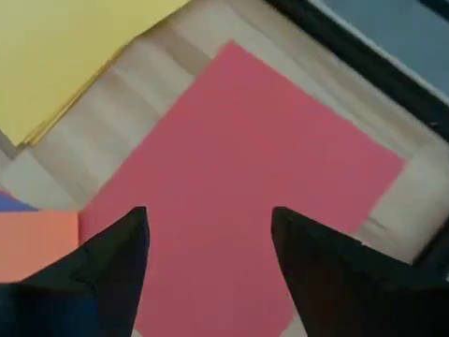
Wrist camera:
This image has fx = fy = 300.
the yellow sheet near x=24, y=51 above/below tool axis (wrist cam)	Up: 6.2 cm
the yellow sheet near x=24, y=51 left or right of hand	Left
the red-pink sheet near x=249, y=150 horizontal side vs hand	Right
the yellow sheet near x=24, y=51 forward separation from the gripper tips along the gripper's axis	28.2 cm
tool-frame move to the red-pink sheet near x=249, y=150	Right: 5.6 cm / down: 3.9 cm / forward: 21.5 cm
